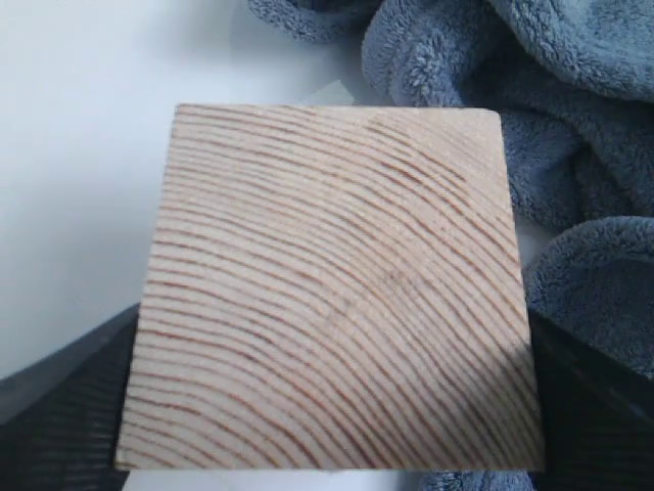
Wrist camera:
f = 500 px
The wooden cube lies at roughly 9.1 cm from the camera.
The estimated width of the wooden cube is 6.9 cm.
